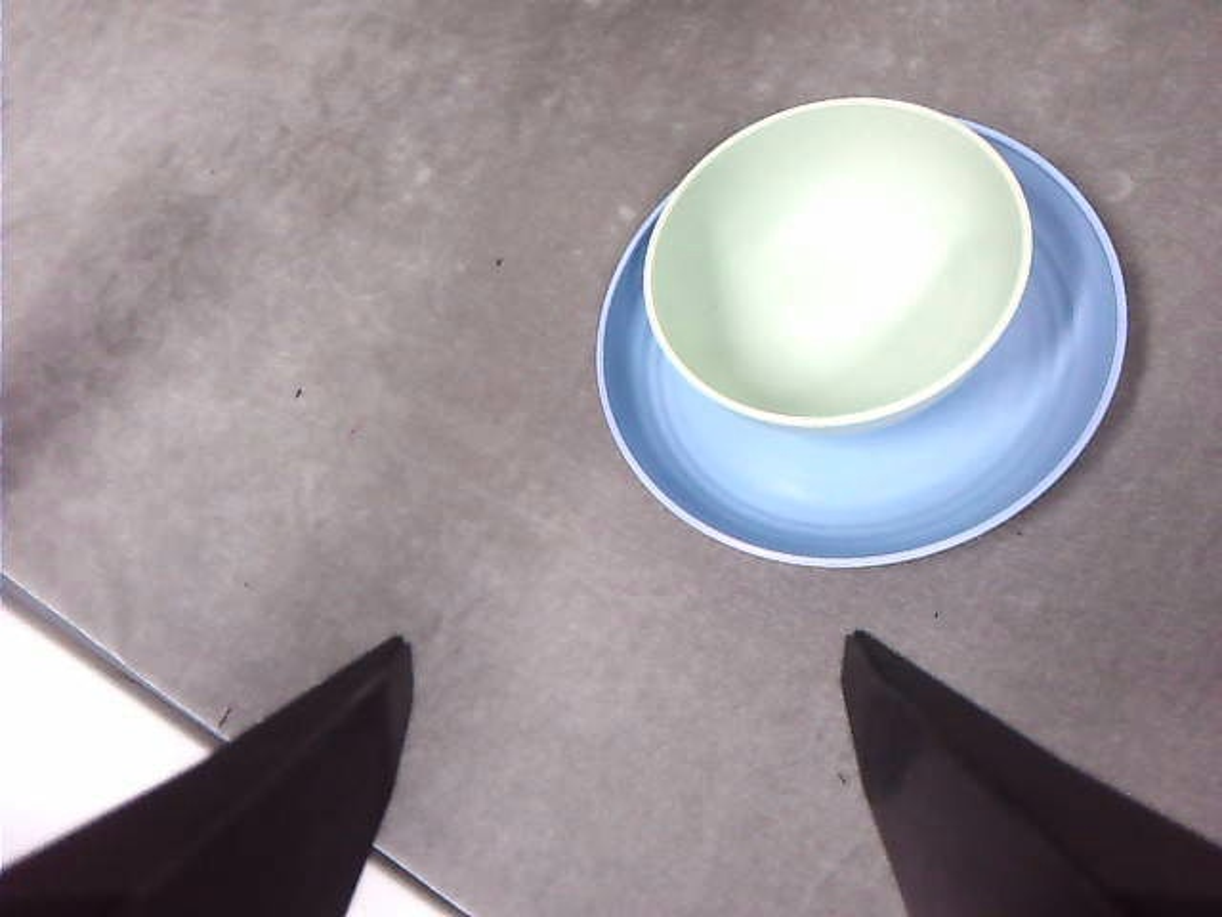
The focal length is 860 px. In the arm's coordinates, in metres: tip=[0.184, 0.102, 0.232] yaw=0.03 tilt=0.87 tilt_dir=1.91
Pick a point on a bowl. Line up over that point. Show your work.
Bowl: pixel (835, 258)
Spot straight below the gripper: (828, 788)
Offset right in the picture: about 0.026 m
Offset up in the picture: about 0.216 m
Picture right, in the arm's axes = (cos(yaw), sin(yaw)) = (cos(0.03), sin(0.03)) = (1.000, 0.030)
Picture up, in the arm's axes = (-sin(yaw), cos(yaw)) = (-0.030, 1.000)
Move = offset right * picture right + offset up * picture up = 0.026 * (1.000, 0.030) + 0.216 * (-0.030, 1.000) = (0.020, 0.217) m
Goal = tip + move = (0.184, 0.102) + (0.020, 0.217) = (0.204, 0.319) m
Length of the move = sqrt(0.020^2 + 0.217^2) = 0.218 m
Lined up already (within 0.02 m)? 0.218 >= 0.02, so no
